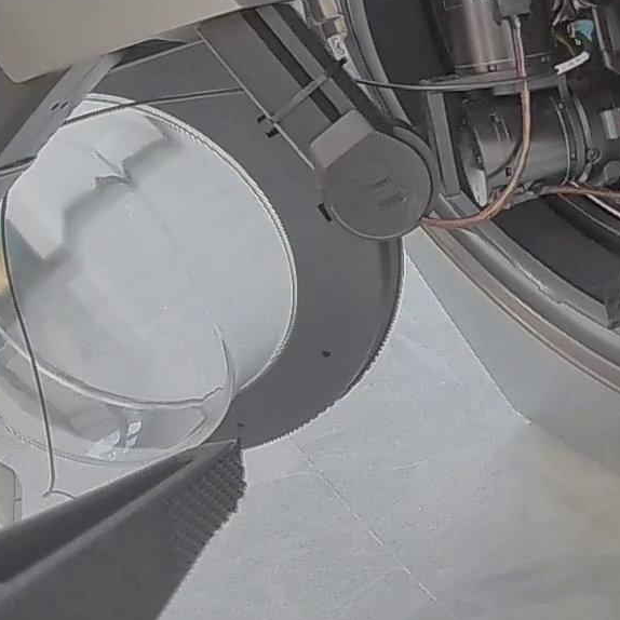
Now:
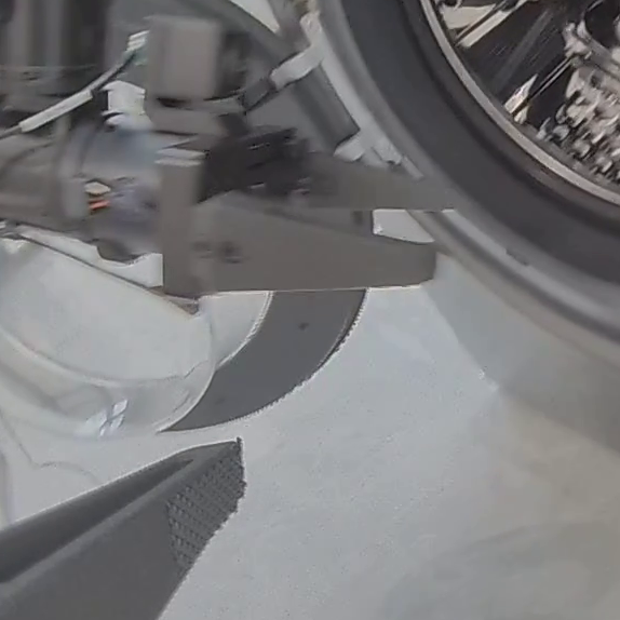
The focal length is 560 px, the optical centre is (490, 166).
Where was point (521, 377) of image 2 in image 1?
[550, 409]
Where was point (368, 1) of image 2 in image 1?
[399, 23]
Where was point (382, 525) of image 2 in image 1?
[403, 555]
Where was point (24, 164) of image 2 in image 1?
moved
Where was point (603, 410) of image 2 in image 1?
out of view
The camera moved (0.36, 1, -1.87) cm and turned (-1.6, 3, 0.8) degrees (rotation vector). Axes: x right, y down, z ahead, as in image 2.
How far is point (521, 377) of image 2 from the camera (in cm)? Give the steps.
In image 1: (550, 409)
Lens distortion: too large to triangulate
Depth by eye ≈ 59.3 cm
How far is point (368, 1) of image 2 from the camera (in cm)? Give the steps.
In image 1: (399, 23)
Lens distortion: small
Without the rotation = (399, 23) rotated by (1.6, -3, -0.8) degrees = (366, 6)
Parallax in y = 6 - 1 = 5 px, too small to triangulate
Depth by eye ≈ 35.1 cm
